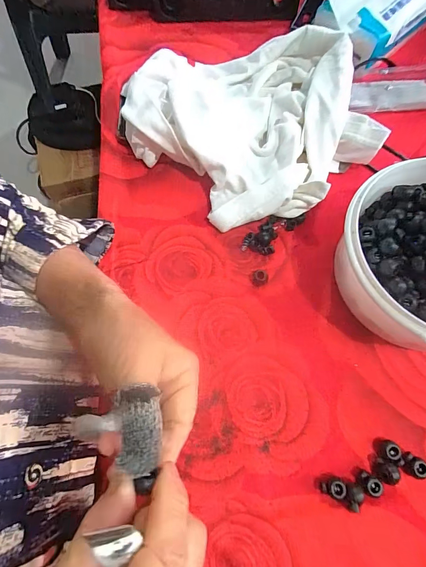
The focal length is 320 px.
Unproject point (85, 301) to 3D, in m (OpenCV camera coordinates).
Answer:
(-0.094, 0.014, 0.236)

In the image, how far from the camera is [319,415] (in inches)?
10.74

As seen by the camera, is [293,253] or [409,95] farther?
[409,95]

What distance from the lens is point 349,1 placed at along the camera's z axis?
0.370 m

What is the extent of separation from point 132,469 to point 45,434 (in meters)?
0.084

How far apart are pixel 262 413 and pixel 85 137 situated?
75.1 centimetres

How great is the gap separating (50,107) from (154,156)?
569 mm

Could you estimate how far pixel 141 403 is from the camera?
0.184 m

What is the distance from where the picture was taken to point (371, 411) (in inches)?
10.76

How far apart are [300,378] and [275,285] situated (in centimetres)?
9.0

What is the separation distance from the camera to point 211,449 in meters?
0.261

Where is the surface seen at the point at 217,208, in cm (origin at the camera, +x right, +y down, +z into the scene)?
(0.5, -7.7, 32.9)

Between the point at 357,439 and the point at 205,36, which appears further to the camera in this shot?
the point at 205,36

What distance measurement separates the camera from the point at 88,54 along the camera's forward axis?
1.337m

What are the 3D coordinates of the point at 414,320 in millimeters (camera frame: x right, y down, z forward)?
(143, 26, 227)

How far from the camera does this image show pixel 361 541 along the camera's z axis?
236 millimetres

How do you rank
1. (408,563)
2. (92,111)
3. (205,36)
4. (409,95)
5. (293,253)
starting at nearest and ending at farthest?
(408,563) → (293,253) → (409,95) → (205,36) → (92,111)

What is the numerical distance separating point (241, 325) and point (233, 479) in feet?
0.410

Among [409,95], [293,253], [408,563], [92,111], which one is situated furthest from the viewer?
[92,111]

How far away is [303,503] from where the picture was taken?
248 mm

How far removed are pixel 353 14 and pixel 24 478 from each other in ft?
1.800

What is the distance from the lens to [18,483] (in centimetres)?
18.6

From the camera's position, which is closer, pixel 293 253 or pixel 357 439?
pixel 357 439
